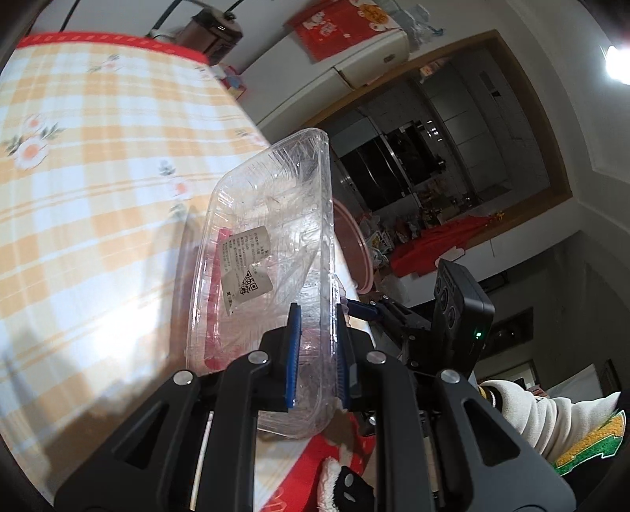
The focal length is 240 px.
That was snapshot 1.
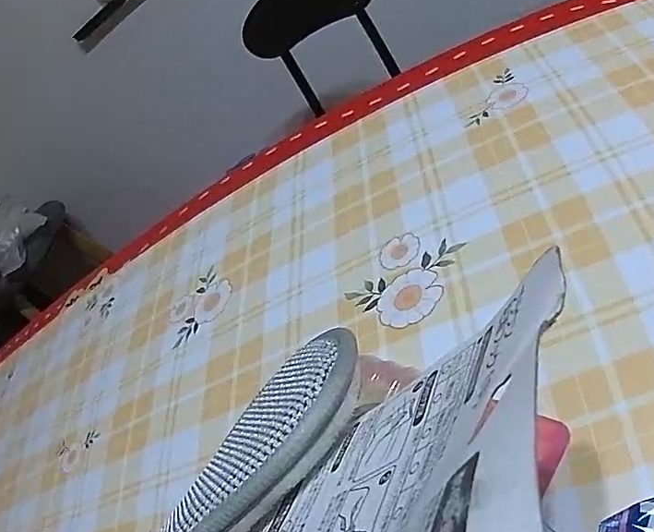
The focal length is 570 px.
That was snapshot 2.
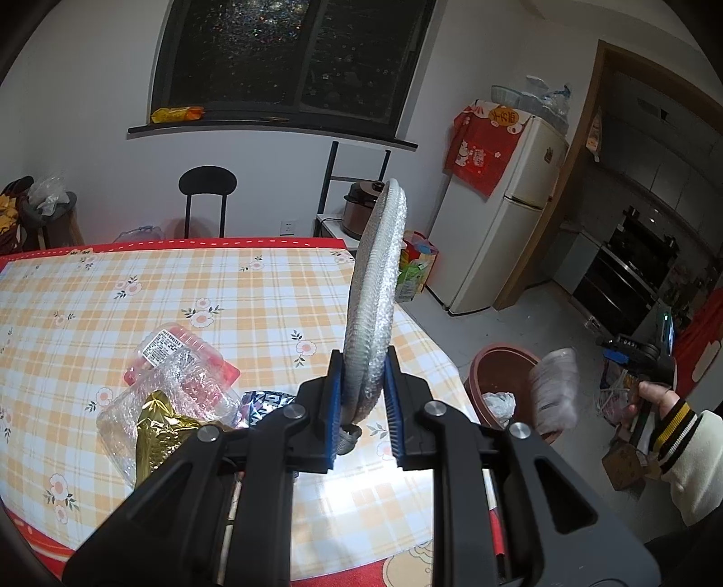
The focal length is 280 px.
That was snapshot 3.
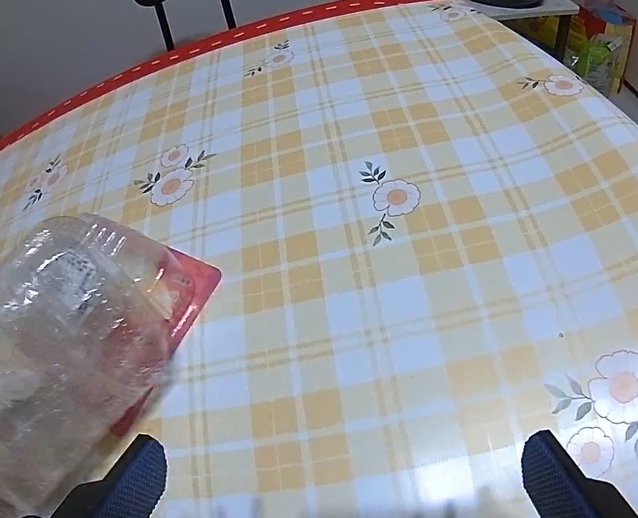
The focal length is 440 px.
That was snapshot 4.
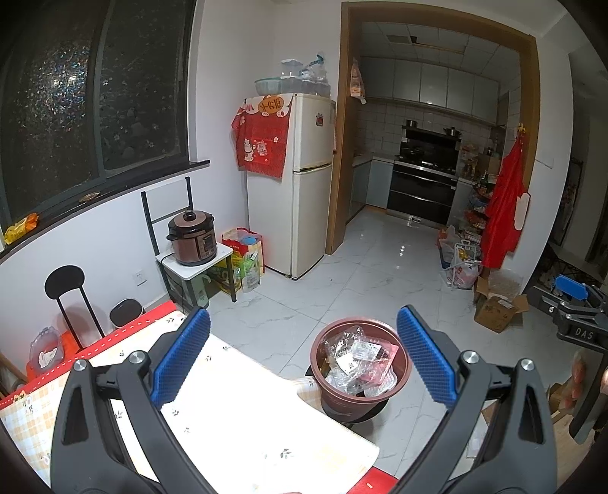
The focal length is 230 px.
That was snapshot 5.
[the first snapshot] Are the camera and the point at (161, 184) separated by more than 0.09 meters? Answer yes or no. Yes.
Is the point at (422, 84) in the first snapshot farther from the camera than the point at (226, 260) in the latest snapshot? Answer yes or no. Yes.
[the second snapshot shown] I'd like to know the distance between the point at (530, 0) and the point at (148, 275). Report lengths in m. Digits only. 1.1
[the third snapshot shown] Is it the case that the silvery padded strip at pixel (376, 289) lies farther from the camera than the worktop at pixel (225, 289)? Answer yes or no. No.
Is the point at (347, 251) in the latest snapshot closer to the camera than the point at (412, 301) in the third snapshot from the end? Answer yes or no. No.
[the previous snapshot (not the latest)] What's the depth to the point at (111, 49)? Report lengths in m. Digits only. 1.1
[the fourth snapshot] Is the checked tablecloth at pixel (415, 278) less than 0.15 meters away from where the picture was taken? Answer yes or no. No.
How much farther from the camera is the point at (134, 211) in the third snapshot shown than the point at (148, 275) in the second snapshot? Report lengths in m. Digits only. 0.5
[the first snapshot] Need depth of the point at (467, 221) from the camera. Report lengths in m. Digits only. 1.8
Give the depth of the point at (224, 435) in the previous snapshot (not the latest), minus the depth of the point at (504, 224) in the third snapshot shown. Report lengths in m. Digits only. -1.2
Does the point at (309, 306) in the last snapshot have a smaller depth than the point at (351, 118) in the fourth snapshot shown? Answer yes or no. No.
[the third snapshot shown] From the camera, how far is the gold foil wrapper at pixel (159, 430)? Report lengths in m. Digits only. 0.2
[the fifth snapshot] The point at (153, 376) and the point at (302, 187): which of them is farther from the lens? point at (302, 187)
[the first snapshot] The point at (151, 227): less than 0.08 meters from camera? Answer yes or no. No.
